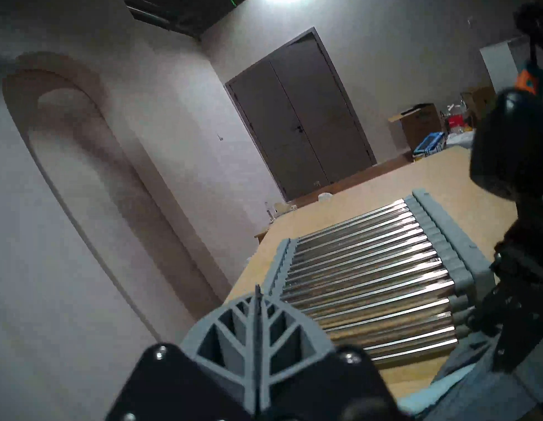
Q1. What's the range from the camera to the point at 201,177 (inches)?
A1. Around 93.3 in.

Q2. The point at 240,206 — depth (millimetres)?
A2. Somewhere near 2790 mm.

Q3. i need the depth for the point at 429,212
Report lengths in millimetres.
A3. 297 mm, roughly.

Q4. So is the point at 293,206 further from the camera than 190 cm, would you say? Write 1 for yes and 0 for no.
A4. 1

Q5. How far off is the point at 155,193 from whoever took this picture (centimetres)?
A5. Depth: 199.3 cm.

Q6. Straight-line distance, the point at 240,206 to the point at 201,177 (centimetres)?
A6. The distance is about 57.7 cm.

